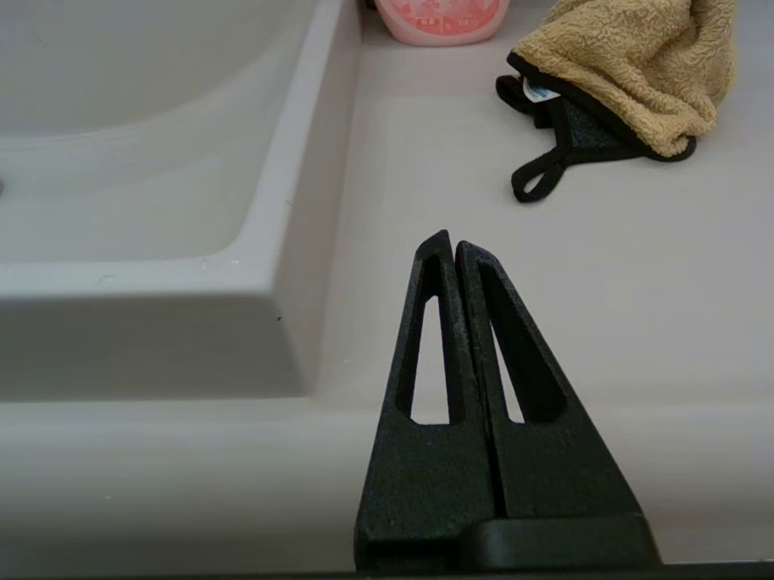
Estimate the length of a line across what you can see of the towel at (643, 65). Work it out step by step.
True size ≈ 12.2 cm
Endpoints: (512, 65), (733, 65)
Size in the image = 733 − 512 = 221 px
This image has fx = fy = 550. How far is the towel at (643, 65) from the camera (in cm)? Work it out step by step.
Distance = focal length × true size / size in the image = 550 × 12.2 / 221 = 30.4 cm
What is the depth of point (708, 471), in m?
0.184
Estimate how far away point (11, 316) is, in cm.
17.6
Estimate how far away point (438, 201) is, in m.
0.293
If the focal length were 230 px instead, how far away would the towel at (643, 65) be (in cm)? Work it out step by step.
Distance = focal length × true size / size in the image = 230 × 12.2 / 221 = 12.7 cm
